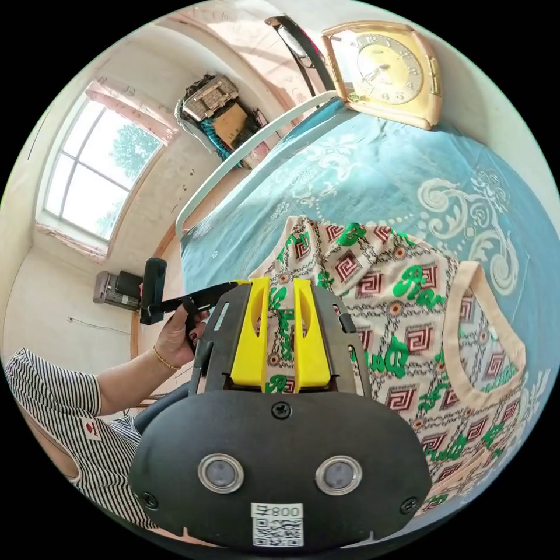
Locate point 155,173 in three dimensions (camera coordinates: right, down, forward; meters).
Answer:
(-1.916, -1.713, 1.735)

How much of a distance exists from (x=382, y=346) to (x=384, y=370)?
0.03 metres

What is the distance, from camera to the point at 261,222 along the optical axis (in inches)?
15.36

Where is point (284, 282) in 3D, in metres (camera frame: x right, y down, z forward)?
(0.009, -0.005, 0.292)

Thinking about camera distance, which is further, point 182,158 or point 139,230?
point 139,230

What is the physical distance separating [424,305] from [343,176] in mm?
305

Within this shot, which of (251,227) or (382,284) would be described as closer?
(382,284)

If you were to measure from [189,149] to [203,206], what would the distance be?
94.6 cm

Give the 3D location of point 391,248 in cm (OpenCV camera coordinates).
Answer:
(17.0, -5.5, 21.0)

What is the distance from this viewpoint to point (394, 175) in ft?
0.77

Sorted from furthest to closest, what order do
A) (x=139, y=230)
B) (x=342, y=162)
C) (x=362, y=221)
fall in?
(x=139, y=230) > (x=342, y=162) > (x=362, y=221)

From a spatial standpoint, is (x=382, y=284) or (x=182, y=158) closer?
(x=382, y=284)

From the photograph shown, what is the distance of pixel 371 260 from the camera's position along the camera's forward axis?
0.726 ft

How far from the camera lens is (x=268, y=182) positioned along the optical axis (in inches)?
17.05

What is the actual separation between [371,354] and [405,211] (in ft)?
0.78

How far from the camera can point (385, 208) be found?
0.771 ft

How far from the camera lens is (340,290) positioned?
0.782 feet

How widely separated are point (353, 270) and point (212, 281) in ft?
1.14

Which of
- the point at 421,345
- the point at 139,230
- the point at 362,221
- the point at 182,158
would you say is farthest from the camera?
the point at 139,230

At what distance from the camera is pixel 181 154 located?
1.70m

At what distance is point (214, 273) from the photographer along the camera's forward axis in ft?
1.40

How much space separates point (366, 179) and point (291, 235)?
202 mm

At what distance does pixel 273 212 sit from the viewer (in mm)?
380
